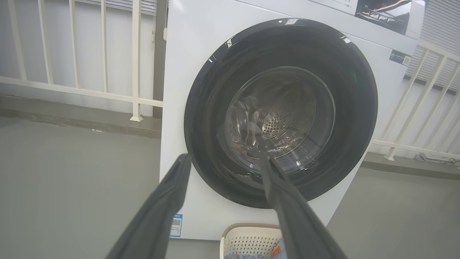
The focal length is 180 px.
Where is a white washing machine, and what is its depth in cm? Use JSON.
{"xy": [285, 69], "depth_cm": 41.1}
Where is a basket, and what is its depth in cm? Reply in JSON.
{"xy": [248, 238], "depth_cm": 57.7}
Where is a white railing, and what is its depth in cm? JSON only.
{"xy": [134, 99], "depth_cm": 127.5}
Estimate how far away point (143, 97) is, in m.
1.323
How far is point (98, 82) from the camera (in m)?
1.223
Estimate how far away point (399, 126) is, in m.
1.527
